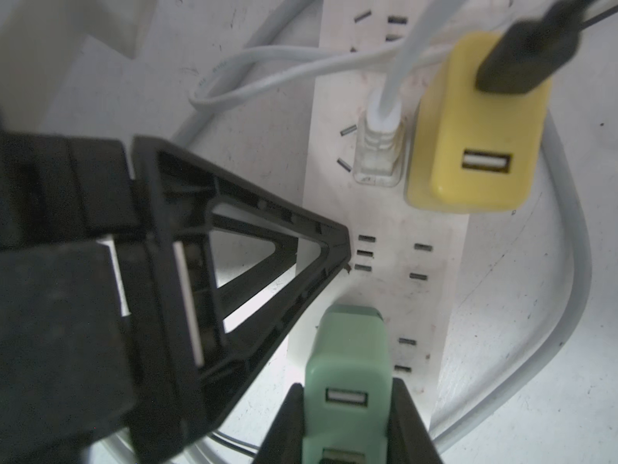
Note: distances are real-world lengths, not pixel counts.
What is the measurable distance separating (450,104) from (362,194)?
0.048 meters

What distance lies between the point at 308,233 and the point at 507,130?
6.5 centimetres

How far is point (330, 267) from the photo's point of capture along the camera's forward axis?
0.343ft

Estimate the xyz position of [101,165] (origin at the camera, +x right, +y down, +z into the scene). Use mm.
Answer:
(-43, -13, 55)

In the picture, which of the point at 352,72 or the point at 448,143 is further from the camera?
the point at 352,72

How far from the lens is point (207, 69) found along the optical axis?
0.443 ft

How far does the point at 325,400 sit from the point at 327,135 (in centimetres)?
9.2

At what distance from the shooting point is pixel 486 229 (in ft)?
0.452

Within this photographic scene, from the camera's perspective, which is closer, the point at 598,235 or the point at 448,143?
the point at 448,143

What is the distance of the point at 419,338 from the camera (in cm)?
11.2

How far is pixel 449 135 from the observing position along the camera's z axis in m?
0.067

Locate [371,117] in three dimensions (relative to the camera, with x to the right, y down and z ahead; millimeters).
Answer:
(21, -36, 88)

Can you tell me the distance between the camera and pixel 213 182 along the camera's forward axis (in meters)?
0.071

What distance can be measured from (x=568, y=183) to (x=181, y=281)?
0.182 metres

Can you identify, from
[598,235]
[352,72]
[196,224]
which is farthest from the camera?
[598,235]

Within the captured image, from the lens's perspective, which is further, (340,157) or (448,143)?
(340,157)

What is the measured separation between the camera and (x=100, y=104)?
0.139 m

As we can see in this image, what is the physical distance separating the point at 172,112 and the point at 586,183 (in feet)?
0.714

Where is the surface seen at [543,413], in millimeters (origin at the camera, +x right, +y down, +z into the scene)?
(136, 98, 147)

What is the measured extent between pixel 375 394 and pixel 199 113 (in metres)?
0.142

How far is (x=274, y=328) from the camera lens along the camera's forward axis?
0.083 meters

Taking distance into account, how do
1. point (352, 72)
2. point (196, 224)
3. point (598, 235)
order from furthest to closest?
point (598, 235) > point (352, 72) > point (196, 224)

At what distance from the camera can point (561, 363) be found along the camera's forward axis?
14.3 cm
